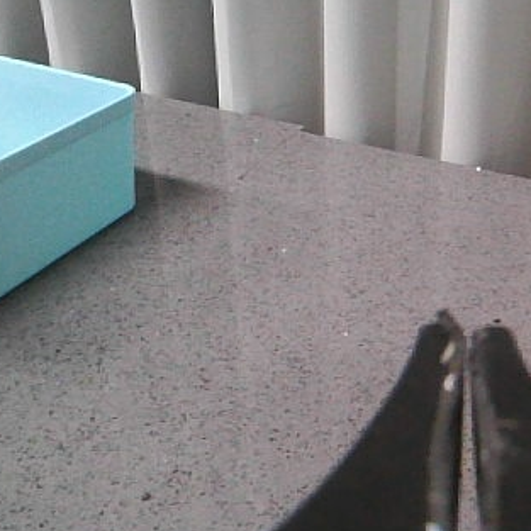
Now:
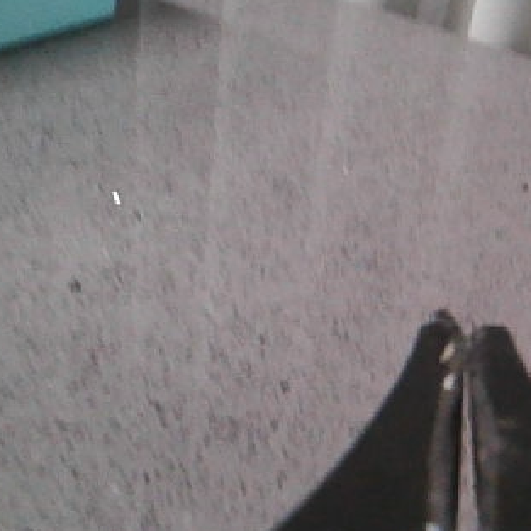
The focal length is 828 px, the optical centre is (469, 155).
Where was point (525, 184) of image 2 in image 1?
[497, 318]
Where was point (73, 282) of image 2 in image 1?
[143, 493]
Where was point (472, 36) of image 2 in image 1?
[444, 159]
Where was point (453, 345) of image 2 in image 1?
on the gripper
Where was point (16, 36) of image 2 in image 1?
[59, 252]
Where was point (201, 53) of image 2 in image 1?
[213, 232]
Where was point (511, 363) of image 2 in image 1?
on the gripper
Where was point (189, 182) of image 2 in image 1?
[220, 374]
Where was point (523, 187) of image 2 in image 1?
[495, 322]
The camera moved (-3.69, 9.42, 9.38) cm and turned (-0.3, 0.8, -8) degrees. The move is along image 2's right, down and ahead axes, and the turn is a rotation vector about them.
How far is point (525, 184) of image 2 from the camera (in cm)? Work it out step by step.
In image 1: (497, 318)
Lens distortion: small
Corrected for the turn = (497, 318) rotated by (0.3, -0.8, 8) degrees = (463, 315)
Disparity in y = 315 - 184 = 131 px
Pixels from centre = 315 - 155 = 160 px
Depth = (focal length · move down - pixels from centre · move ahead) / disparity = (828 · 9.42 - 160 · 9.38) / 131 = (7799.76 - 1500.8) / 131 = 6298.96 / 131 = 48.1 cm
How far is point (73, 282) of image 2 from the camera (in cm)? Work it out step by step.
In image 1: (143, 493)
Lens distortion: small
Corrected for the turn = (143, 493) rotated by (0.3, -0.8, 8) degrees = (86, 440)
Disparity in y = 440 - 282 = 158 px
Pixels from centre = 440 - 155 = 285 px
Depth = (focal length · move down - pixels from centre · move ahead) / disparity = (828 · 9.42 - 285 · 9.38) / 158 = (7799.76 - 2673.3) / 158 = 5126.46 / 158 = 32.4 cm
